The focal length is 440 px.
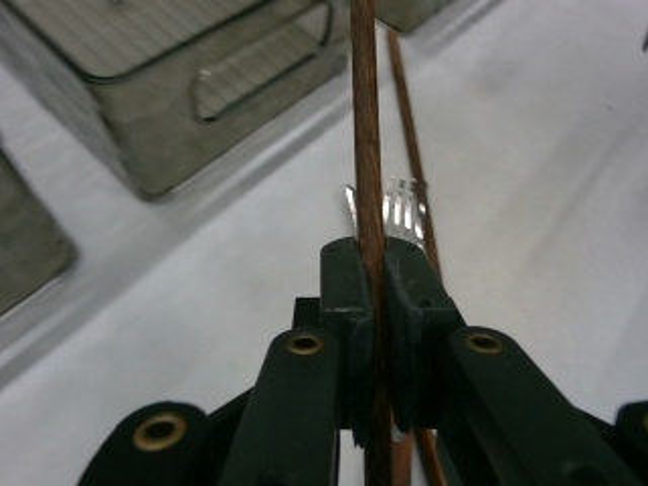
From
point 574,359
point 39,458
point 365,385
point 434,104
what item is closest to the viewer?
point 365,385

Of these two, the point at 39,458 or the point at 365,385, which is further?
the point at 39,458

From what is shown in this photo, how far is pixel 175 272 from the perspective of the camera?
19.7 centimetres

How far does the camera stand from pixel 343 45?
24.3 cm

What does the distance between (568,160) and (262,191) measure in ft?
0.59

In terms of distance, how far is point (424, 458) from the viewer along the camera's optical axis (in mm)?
172

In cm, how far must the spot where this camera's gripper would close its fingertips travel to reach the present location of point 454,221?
12.9

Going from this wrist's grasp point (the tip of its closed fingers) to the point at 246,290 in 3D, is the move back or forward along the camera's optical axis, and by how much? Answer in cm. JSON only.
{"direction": "forward", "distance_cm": 8.4}

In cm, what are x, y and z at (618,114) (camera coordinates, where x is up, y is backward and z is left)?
(8.4, -28.3, -19.3)

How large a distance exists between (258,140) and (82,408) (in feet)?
0.48

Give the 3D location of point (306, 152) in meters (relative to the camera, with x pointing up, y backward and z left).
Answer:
(0.048, -0.236, 0.009)

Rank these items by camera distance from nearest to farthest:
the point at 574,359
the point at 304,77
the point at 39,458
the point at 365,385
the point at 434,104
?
the point at 365,385 → the point at 39,458 → the point at 574,359 → the point at 304,77 → the point at 434,104

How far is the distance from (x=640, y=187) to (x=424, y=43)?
161mm

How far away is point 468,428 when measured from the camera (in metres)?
0.07

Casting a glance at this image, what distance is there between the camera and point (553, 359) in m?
0.20

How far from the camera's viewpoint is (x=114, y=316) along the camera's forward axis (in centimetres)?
18.5

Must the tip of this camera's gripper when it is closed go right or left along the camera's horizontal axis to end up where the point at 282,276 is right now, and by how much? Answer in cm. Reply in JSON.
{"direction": "left", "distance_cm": 3.1}

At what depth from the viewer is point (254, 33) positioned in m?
0.18

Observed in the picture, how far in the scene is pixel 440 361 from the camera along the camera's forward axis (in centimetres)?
7.4

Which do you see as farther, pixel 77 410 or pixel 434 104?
pixel 434 104

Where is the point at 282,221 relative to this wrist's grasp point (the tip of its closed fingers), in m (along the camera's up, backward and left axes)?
(0.018, -0.102, 0.032)

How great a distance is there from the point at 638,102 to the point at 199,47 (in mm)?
290

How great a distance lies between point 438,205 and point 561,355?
9.3 centimetres

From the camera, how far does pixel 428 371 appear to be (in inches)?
3.00

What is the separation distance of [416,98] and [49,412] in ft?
0.79

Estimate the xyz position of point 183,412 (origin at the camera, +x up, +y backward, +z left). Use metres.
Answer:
(-0.023, -0.060, 0.019)

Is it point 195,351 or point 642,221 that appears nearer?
point 195,351
